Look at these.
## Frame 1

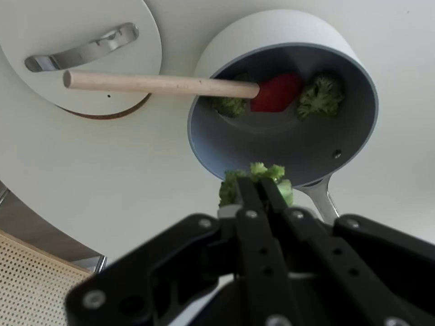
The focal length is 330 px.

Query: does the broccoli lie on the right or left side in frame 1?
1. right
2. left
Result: 1. right
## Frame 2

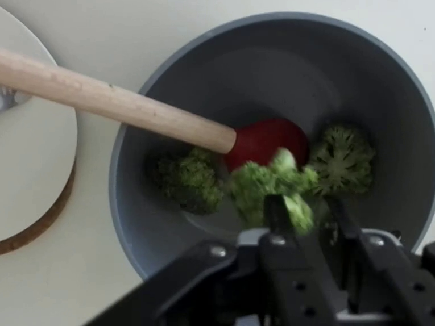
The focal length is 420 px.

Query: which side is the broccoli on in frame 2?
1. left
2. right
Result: 2. right
